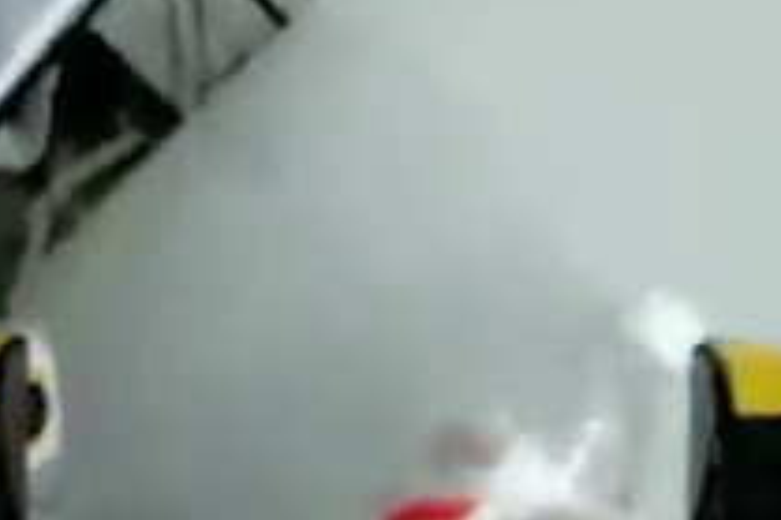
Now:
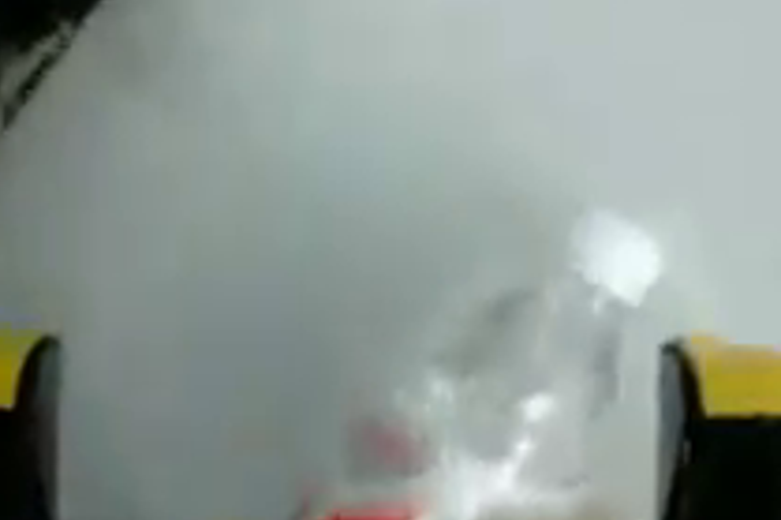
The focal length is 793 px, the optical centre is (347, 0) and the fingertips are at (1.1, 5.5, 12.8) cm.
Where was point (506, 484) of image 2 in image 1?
[563, 489]
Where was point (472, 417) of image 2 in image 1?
[538, 429]
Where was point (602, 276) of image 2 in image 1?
[648, 337]
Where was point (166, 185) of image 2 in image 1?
[250, 268]
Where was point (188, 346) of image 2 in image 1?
[263, 399]
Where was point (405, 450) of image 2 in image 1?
[481, 448]
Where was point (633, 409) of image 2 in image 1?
[664, 438]
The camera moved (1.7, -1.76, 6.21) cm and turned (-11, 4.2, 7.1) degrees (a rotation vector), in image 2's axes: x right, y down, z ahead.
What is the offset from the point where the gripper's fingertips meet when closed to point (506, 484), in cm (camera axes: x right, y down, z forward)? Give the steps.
Match in image 1: (563, 489)
Lens distortion: noticeable, but triangulation still works here
Without the rotation = (563, 489) rotated by (11, -4.2, -7.1) degrees = (529, 270)
Parallax in y = 270 - 484 = -214 px
Pixels from centre = 270 - 0 = 270 px
Depth = (focal length * move down - pixels from centre * move ahead) / parallax = (793 * (-1.76) - 270 * 6.21) / (-214) = (-1395.68 - 1676.7) / (-214) = -3072.38 / (-214) = 14.4 cm
Right of the camera ≈ 3.4 cm
Down from the camera ≈ 10.3 cm
From the fingertips = (right, down, depth) - fingertips = (3.4, 10.3, 14.4) - (1.1, 5.5, 12.8) = (2.3, 4.8, 1.6) cm
If I closed now, would that point be between the fingertips? no
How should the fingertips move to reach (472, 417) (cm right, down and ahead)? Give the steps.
Match in image 1: (538, 429)
Lens distortion: too large to triangulate
Depth by eye ≈ 16.4 cm
Right of the camera ≈ 2.9 cm
Down from the camera ≈ 9.6 cm
From the fingertips = (right, down, depth) - fingertips = (2.9, 9.6, 16.4) - (1.1, 5.5, 12.8) = (1.8, 4.1, 3.6) cm
If I closed now, would that point be between the fingertips? no
